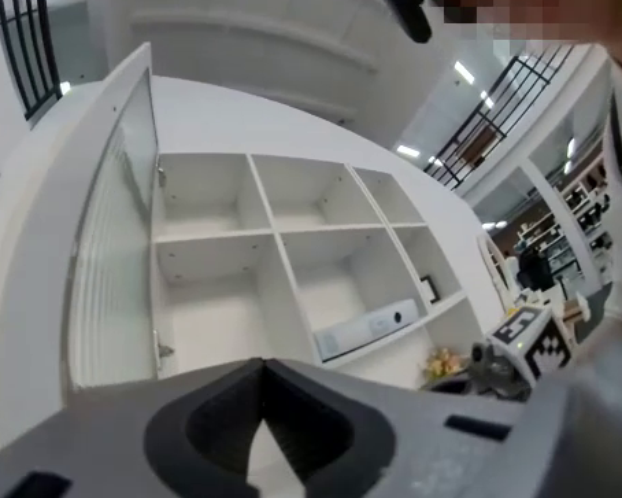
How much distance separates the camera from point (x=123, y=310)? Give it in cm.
15.4

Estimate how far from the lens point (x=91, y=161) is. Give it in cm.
10.6

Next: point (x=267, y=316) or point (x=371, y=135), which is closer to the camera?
point (x=267, y=316)

